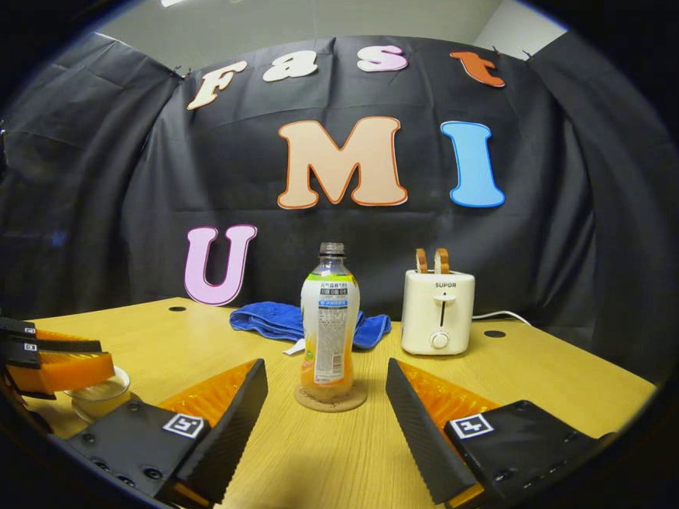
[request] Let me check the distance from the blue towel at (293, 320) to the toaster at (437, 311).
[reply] 13.6 inches
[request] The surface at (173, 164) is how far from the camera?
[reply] 31.2 inches
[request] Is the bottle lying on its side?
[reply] No, it's upright.
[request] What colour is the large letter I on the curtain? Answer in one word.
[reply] Blue
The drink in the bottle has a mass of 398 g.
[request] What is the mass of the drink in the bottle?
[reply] 398 g
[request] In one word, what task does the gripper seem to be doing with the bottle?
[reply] Grasping
